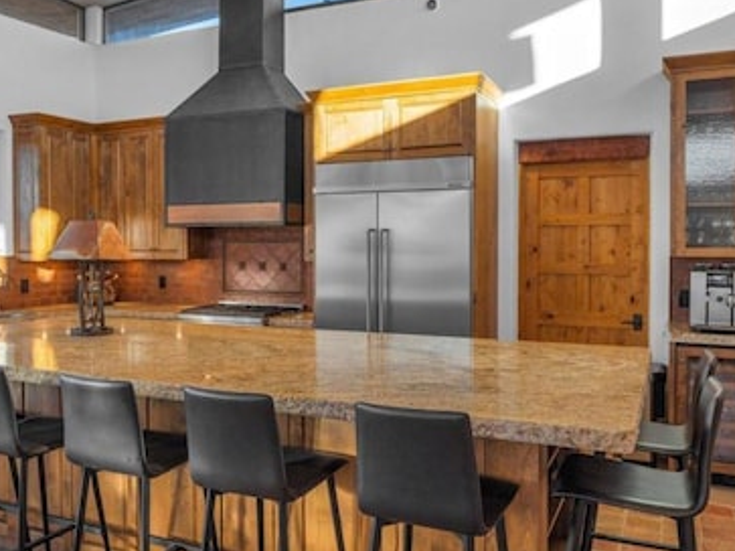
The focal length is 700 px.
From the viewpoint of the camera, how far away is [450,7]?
5161 mm

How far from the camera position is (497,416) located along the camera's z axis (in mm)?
1962

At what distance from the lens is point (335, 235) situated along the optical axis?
15.9 feet

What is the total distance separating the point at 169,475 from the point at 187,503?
14 cm

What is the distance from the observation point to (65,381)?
7.66ft

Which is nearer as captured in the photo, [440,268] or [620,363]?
[620,363]

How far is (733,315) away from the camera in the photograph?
4263 millimetres

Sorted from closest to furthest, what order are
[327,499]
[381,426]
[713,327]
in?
[381,426] < [327,499] < [713,327]

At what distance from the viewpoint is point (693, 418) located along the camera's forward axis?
8.26ft

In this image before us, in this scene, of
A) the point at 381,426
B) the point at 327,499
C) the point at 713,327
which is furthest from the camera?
the point at 713,327

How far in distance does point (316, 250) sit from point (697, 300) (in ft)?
8.10

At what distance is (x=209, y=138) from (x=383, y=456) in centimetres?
402

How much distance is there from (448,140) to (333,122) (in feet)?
2.81

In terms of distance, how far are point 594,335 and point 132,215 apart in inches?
156

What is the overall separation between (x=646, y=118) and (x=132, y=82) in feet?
14.6

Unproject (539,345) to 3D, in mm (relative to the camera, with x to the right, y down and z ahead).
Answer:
(785, 317, 3246)

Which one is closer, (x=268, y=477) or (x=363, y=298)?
(x=268, y=477)

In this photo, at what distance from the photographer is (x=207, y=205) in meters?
5.45

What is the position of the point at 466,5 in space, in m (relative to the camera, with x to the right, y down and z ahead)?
(0.72, -1.98, 5.11)

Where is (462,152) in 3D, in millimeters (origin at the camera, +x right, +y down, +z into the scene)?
(607, -788, 4499)

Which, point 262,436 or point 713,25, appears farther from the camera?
point 713,25

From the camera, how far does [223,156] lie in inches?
212

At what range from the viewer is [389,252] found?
4660 mm
